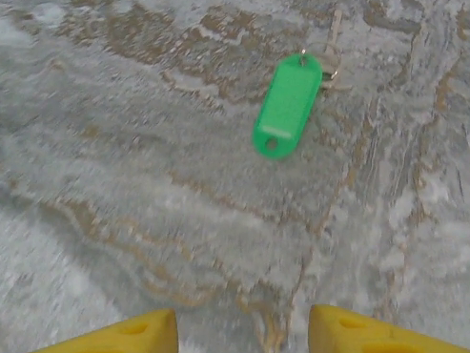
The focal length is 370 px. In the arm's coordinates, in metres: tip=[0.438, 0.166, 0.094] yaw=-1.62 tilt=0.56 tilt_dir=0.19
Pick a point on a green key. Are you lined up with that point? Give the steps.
Green key: at (287, 106)
Where the gripper would land: (267, 279)
Gap right in the picture ≈ 0.011 m
Gap up in the picture ≈ 0.077 m
Picture right, in the arm's axes = (cos(yaw), sin(yaw)) = (cos(-1.62), sin(-1.62)) = (-0.049, -0.999)
Picture up, in the arm's axes = (-sin(yaw), cos(yaw)) = (0.999, -0.049)
Move = gap right · picture right + gap up · picture up = 0.011 · (-0.049, -0.999) + 0.077 · (0.999, -0.049) = (0.076, -0.015) m
Goal = tip + move = (0.438, 0.166) + (0.076, -0.015) = (0.514, 0.151) m
Length of the move = √(0.076² + (-0.015)²) = 0.077 m
Lined up (within 0.02 m)? 0.077 ≥ 0.02, so no
